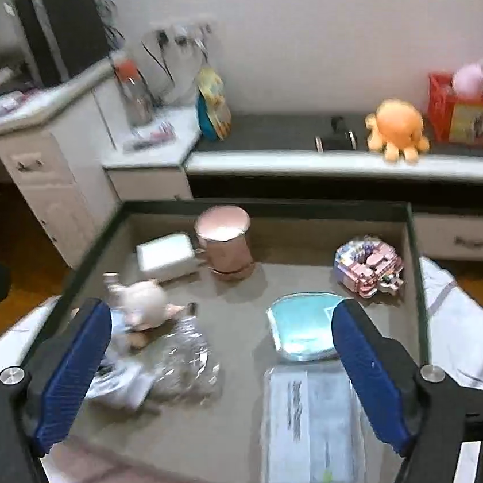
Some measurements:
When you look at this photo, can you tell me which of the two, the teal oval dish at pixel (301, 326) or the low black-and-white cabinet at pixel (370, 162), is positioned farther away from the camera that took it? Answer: The low black-and-white cabinet, by depth.
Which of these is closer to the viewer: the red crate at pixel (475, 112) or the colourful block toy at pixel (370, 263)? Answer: That would be the colourful block toy.
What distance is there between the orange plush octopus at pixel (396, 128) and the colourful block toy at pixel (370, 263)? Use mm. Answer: I'd say 762 millimetres.
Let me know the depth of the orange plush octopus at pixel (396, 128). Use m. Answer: It's roughly 0.873 metres from the lens.
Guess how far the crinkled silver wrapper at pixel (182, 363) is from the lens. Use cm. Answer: The depth is 24.8 centimetres.
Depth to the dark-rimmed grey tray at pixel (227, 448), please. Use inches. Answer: Around 7.9 inches.
